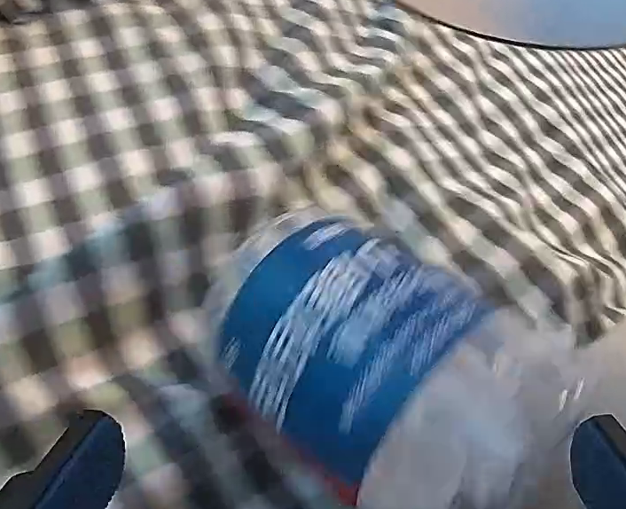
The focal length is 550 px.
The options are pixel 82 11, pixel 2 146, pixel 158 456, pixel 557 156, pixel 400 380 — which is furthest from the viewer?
pixel 557 156

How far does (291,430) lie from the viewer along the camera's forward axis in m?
0.119

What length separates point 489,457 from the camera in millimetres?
105

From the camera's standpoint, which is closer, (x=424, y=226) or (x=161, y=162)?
(x=161, y=162)

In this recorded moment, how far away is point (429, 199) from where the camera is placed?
213 mm

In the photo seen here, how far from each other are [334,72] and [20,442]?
0.186 m

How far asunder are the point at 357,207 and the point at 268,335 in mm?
90

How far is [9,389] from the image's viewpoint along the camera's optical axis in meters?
0.119

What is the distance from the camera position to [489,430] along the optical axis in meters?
0.106

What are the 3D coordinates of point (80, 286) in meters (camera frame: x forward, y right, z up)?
(0.136, -0.062, -0.008)

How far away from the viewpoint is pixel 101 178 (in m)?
0.166

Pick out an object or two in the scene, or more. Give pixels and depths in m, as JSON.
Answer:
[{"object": "crumpled plastic bottle", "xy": [377, 356], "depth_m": 0.112}]

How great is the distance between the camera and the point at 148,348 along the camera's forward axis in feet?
0.473

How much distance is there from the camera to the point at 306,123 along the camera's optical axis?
19.4 cm

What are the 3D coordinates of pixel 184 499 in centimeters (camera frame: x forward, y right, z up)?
(12.7, -3.4, -6.3)

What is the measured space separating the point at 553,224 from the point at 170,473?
0.195 meters

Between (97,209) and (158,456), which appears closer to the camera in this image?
(158,456)

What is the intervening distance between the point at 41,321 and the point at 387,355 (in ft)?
0.288
